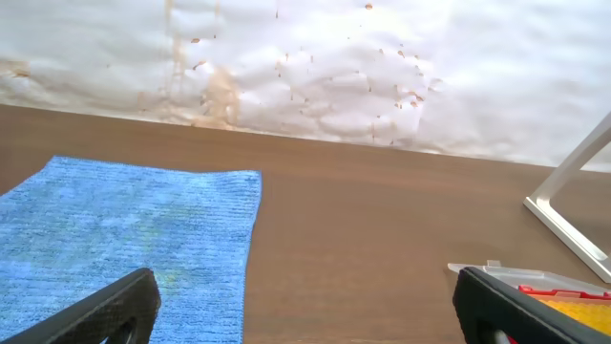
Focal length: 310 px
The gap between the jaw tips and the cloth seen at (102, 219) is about 339 mm.
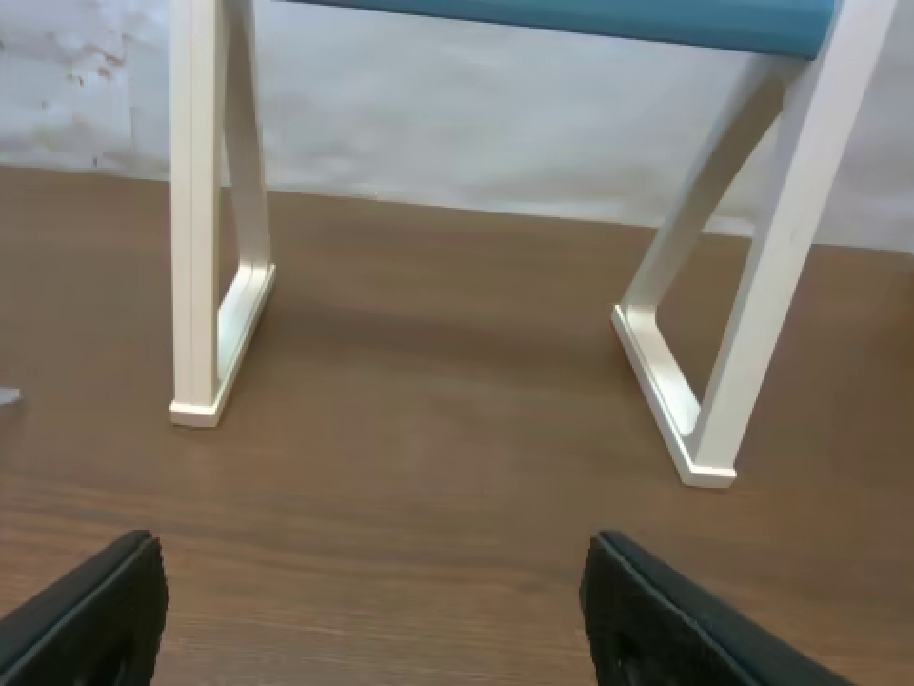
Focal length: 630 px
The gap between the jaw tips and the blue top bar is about 287 mm.
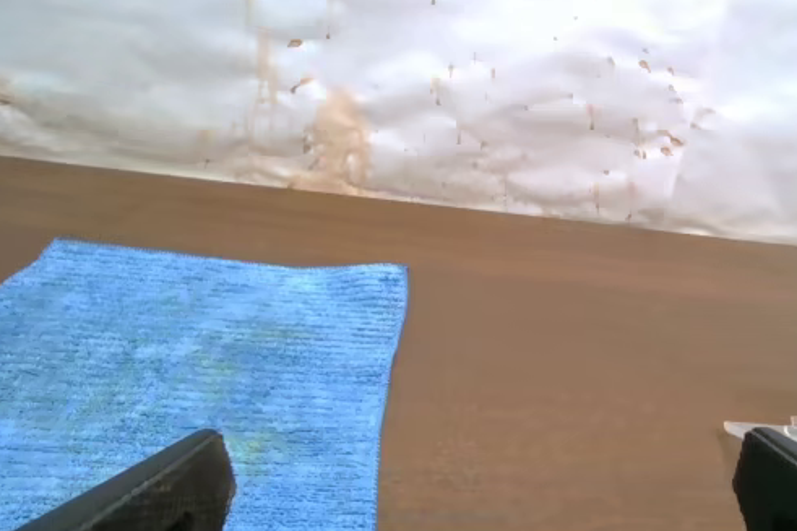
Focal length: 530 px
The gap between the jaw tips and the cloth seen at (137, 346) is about 339 mm.
